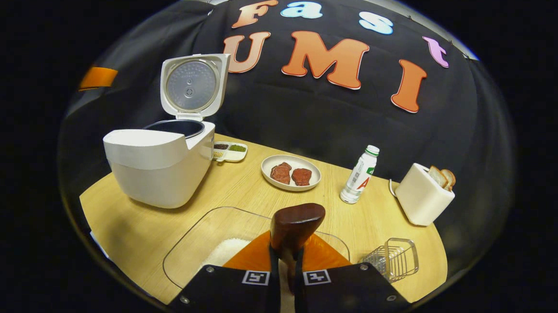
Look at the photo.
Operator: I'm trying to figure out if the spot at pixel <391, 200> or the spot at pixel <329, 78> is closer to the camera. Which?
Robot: spot at pixel <391, 200>
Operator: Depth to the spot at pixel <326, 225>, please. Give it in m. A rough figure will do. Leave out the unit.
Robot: 0.32
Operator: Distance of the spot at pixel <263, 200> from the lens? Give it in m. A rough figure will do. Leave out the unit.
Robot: 0.38
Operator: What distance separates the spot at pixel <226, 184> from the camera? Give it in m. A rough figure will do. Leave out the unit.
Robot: 0.41
